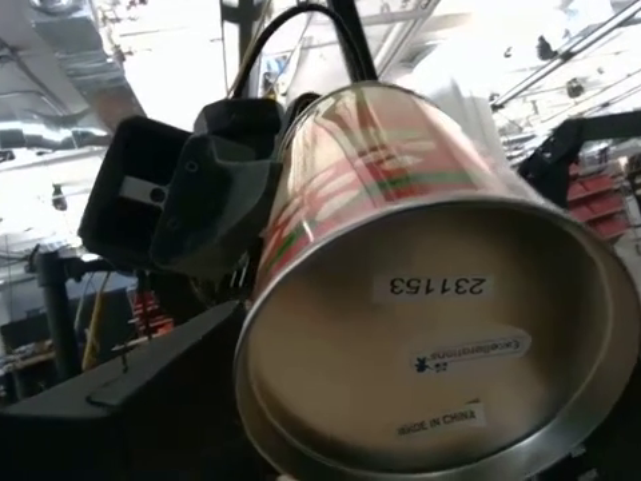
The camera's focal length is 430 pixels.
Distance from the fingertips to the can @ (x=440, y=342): three centimetres.
